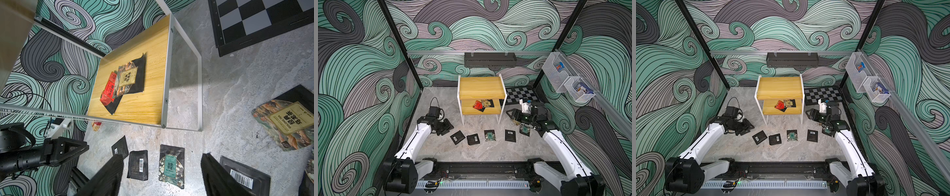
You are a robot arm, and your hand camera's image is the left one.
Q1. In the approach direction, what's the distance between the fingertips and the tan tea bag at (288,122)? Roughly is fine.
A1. About 0.09m.

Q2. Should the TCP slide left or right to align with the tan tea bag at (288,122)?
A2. Right.

